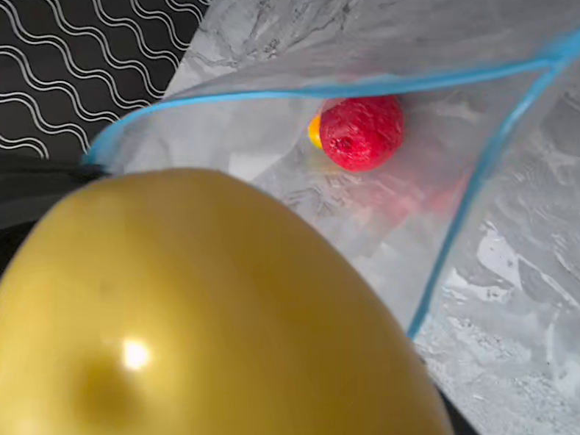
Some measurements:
1. Quick one: the point at (105, 20) or the yellow potato at (206, 378), which is farther out from the camera?
the point at (105, 20)
2. ok so the point at (165, 328) and the point at (116, 31), which one is further away from the camera in this shot
The more distant is the point at (116, 31).
3. Checking: how far is the point at (23, 31) from my camera right now? Roughly is fine.
Close to 0.56 m.
4. How far is the point at (105, 20) from the point at (116, 31)? Roughly is fine.
It comes to 0.02 m.
5. How far does the camera sit from the point at (575, 121)? Roughly is fine.
0.34 m.
6. What's the camera's distance to the point at (565, 396)? Roughly is fine.
0.30 m.
